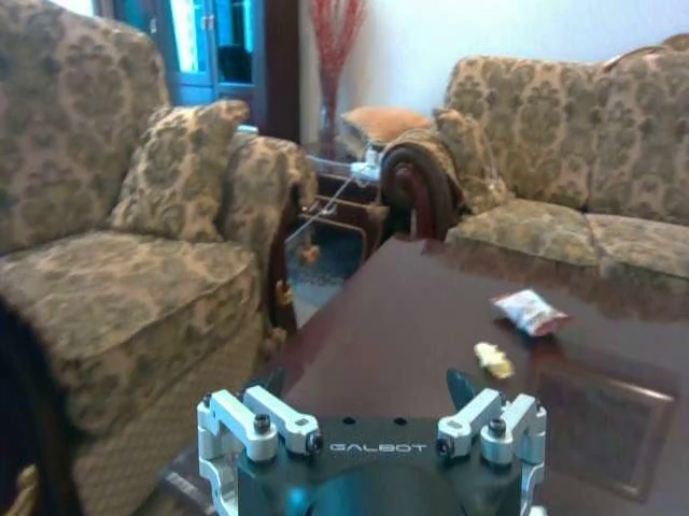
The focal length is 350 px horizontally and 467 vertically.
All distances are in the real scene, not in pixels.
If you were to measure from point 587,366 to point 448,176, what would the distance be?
94.3 cm

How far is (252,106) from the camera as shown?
231.8 cm

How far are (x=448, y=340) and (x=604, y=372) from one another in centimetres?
23.4

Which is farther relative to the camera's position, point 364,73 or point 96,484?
point 364,73

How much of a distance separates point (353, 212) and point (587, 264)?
0.943 meters

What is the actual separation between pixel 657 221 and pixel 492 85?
85.2 cm

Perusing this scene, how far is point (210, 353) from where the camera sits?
95.1 cm

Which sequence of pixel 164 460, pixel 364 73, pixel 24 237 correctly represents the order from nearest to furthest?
pixel 164 460
pixel 24 237
pixel 364 73

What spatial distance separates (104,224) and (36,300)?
17.39 inches

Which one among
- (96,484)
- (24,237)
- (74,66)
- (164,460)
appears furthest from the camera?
(74,66)

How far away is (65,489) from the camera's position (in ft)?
2.253

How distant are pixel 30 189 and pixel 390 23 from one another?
1959 millimetres

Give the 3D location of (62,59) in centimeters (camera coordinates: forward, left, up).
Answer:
(109.2, 90.0, 48.3)

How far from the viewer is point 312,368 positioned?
1.694 feet

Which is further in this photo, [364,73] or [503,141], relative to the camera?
[364,73]

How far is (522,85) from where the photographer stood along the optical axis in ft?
5.632

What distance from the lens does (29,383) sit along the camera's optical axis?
60.5 cm

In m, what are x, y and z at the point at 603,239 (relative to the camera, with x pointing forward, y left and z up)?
(1.288, -0.944, 0.069)

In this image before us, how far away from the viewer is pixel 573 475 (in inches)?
14.92

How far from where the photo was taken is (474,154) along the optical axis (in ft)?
4.887

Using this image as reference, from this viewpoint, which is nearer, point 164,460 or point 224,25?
point 164,460

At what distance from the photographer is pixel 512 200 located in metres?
1.663

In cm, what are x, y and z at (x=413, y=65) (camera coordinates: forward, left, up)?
(220.5, -41.0, 94.5)
